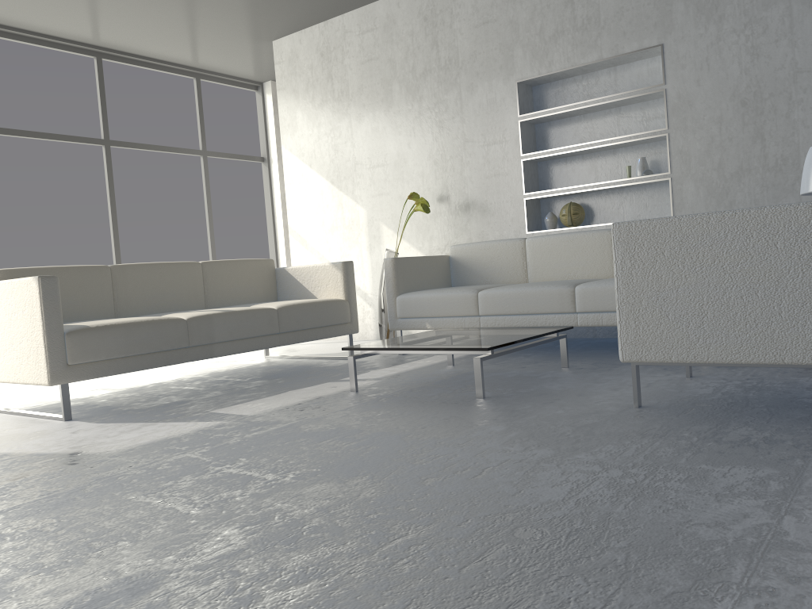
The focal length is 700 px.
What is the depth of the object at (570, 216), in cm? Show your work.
Endpoints: (559, 214), (585, 214)
Physical size ≈ 16.6 cm
Apparent size = 585 - 559 = 26 px
Distance from the camera = focal length · physical size / apparent size = 700 · 16.6 / 26 = 446.9 cm
